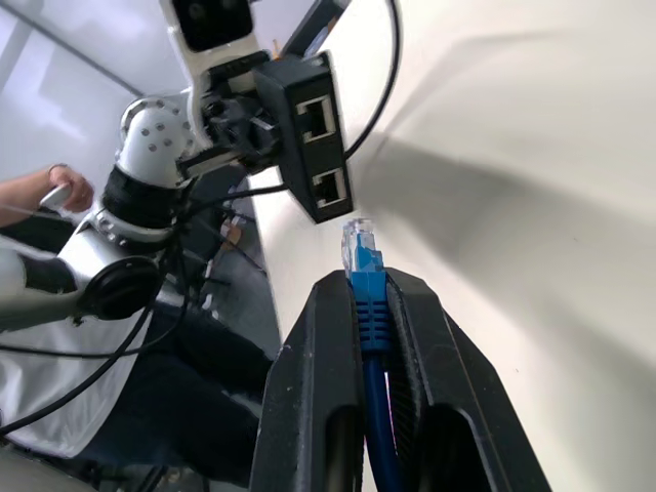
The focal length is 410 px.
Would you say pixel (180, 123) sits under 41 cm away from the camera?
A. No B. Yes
B.
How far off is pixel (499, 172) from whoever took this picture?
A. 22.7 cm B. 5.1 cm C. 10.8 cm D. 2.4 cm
A.
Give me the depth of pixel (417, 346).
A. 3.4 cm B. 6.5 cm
B.
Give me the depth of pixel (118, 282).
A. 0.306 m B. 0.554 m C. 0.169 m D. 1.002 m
A.
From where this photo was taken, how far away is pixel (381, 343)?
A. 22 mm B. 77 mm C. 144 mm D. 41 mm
B.
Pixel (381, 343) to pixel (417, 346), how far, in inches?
0.5 in
